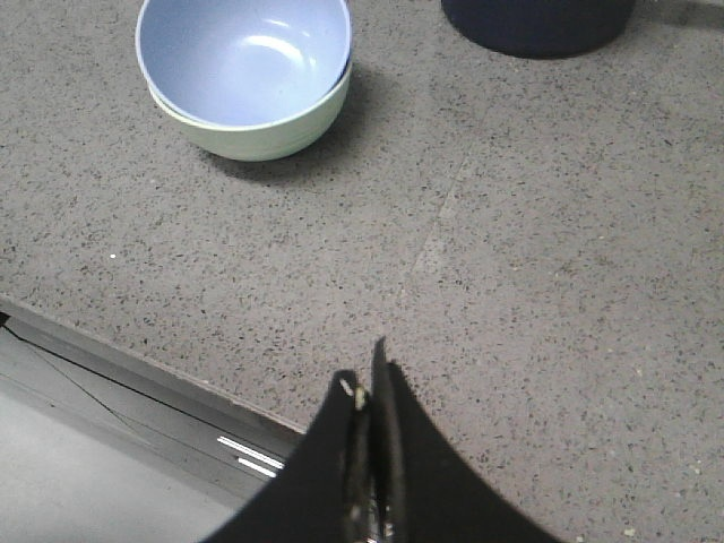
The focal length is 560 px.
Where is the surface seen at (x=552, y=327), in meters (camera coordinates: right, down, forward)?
(0.107, 0.038, 0.307)

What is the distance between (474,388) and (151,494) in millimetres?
890

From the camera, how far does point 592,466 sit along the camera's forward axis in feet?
0.87

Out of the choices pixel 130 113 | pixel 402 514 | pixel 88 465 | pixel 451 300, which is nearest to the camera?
pixel 402 514

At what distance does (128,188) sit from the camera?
1.238ft

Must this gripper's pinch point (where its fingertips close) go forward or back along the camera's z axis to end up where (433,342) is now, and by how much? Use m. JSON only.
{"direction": "forward", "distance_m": 0.189}

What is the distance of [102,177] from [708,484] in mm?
394

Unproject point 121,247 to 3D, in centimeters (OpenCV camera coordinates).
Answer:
(-14.8, -0.7, 35.0)

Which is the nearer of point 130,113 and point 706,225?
point 706,225

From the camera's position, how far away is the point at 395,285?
0.33m

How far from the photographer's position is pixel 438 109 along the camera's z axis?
1.343 ft

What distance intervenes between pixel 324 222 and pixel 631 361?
192mm

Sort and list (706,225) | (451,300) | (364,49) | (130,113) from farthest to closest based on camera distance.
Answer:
(364,49) → (130,113) → (706,225) → (451,300)

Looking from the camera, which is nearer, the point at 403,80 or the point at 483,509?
the point at 483,509

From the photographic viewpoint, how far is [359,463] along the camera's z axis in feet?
0.28

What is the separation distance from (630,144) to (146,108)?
34.8 centimetres

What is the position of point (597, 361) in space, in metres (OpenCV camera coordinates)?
(0.126, 0.054, 0.295)

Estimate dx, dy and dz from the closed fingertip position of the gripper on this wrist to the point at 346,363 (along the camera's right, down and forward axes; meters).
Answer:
(-0.009, 0.025, 0.184)

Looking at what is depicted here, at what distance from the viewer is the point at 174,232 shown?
35.5 cm

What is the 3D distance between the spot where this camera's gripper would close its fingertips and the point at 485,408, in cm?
18.4

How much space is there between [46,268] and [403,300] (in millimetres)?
218

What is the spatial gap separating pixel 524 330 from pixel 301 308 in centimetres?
12.5

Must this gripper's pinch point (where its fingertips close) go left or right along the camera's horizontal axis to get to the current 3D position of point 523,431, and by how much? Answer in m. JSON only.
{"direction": "right", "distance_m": 0.078}

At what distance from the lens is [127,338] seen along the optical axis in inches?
12.41

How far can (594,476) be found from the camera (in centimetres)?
26.4

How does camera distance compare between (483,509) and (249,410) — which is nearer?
(483,509)

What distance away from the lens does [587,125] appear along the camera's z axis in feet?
1.29
